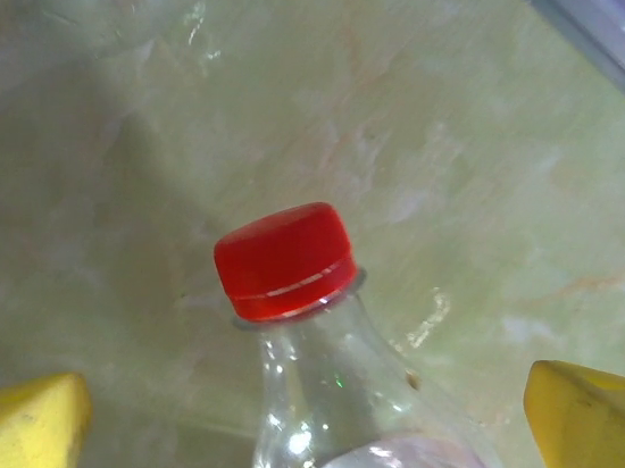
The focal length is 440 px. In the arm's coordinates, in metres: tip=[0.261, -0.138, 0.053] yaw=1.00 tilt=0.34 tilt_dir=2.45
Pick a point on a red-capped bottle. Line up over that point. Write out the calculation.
Red-capped bottle: pixel (352, 419)
Going straight down, the gripper lands at: (300, 325)
Gap right in the picture ≈ 0.014 m
Gap up in the picture ≈ -0.025 m
Picture right, in the arm's axes = (cos(yaw), sin(yaw)) = (cos(1.00), sin(1.00)) = (0.540, 0.841)
Picture up, in the arm's axes = (-sin(yaw), cos(yaw)) = (-0.841, 0.540)
Move = gap right · picture right + gap up · picture up = 0.014 · (0.540, 0.841) + (-0.025) · (-0.841, 0.540) = (0.029, -0.002) m
Target = tip + move = (0.261, -0.138) + (0.029, -0.002) = (0.290, -0.140) m
Distance to move = √(0.029² + (-0.002)²) = 0.029 m
Already lined up (within 0.02 m)? 0.029 ≥ 0.02, so no
